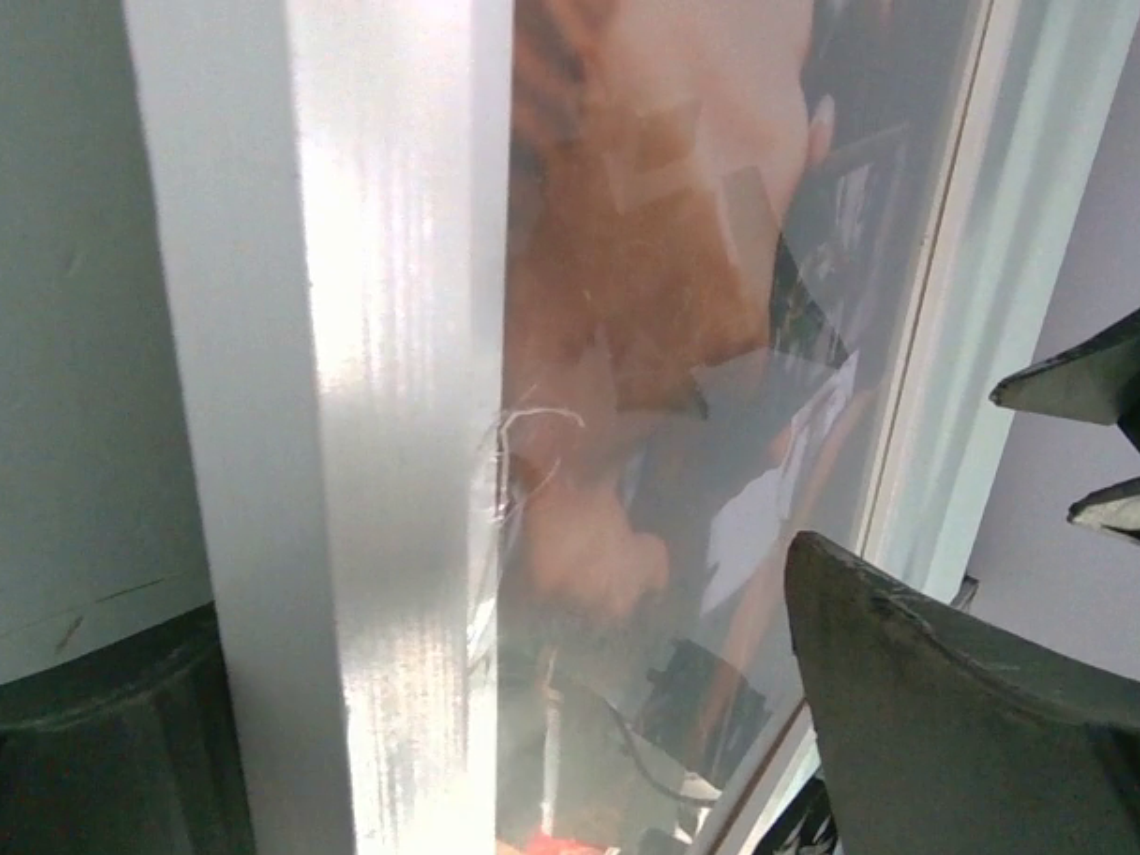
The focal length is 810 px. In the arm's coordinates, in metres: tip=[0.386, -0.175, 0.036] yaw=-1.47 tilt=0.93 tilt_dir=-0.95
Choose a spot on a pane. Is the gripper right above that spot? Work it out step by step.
Pane: at (732, 126)
Spot straight below the gripper: (447, 499)
Gap right in the picture ≈ 0.098 m
Gap up in the picture ≈ 0.066 m
Picture right, in the arm's axes = (cos(yaw), sin(yaw)) = (cos(-1.47), sin(-1.47)) = (0.101, -0.995)
Picture up, in the arm's axes = (-sin(yaw), cos(yaw)) = (0.995, 0.101)
Move = gap right · picture right + gap up · picture up = 0.098 · (0.101, -0.995) + 0.066 · (0.995, 0.101) = (0.076, -0.091) m
New position = tip + move = (0.386, -0.175) + (0.076, -0.091) = (0.462, -0.266) m
Length of the move = √(0.076² + (-0.091)²) = 0.119 m
Lined up (within 0.02 m)? 0.119 ≥ 0.02, so no
